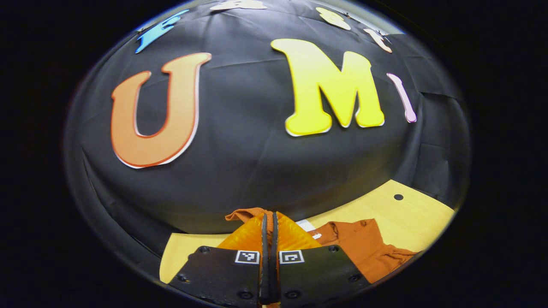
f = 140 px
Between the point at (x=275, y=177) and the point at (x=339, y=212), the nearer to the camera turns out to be the point at (x=275, y=177).
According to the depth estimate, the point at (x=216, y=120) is 248 mm from the camera.
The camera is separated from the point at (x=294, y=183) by 318 mm.
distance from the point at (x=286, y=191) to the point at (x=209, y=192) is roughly 182 mm
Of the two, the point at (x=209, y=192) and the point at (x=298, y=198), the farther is the point at (x=298, y=198).
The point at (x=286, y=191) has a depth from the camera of 321 mm.
